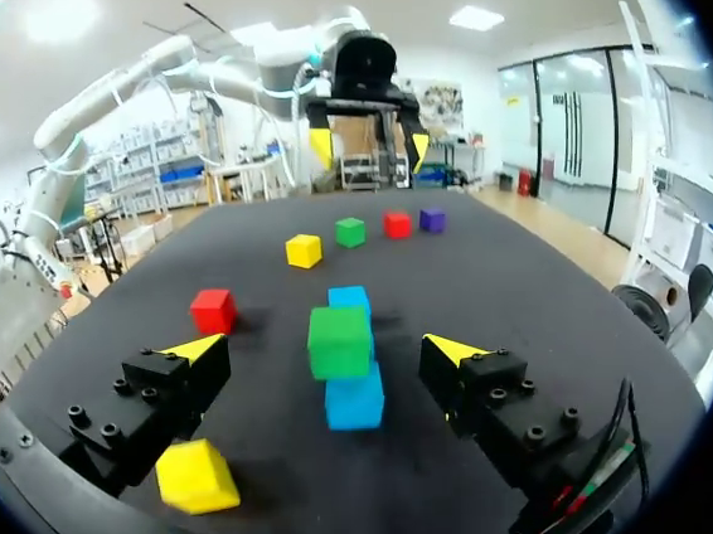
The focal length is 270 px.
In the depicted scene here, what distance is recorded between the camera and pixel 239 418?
13.8 cm

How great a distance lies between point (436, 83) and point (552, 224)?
3.074 m

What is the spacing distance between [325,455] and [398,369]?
0.266ft

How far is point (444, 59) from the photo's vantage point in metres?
3.462

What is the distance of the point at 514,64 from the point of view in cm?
310.9

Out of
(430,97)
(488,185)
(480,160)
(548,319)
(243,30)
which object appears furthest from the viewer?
(488,185)

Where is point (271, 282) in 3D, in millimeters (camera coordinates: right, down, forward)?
(-95, 19, 289)

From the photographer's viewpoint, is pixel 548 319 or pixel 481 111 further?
pixel 481 111

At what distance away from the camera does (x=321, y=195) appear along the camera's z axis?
0.637 metres

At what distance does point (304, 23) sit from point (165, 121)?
284.8 centimetres

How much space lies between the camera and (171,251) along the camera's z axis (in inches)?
14.65

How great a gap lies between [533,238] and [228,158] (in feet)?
15.028

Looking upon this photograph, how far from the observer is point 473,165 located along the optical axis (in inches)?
163.76

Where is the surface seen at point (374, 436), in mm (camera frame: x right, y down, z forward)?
(13, 99, 132)

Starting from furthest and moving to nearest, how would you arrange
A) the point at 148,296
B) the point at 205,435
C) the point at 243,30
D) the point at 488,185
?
the point at 488,185, the point at 243,30, the point at 148,296, the point at 205,435

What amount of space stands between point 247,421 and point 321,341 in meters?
0.080

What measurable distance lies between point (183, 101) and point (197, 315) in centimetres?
481.8

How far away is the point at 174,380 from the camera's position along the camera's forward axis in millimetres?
60

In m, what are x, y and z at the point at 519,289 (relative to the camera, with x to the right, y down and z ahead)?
(0.181, 0.028, 0.255)

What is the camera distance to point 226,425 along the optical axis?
13.1 cm

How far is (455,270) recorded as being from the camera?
0.984 feet

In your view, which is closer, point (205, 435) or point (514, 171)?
point (205, 435)

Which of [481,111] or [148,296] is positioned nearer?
[148,296]
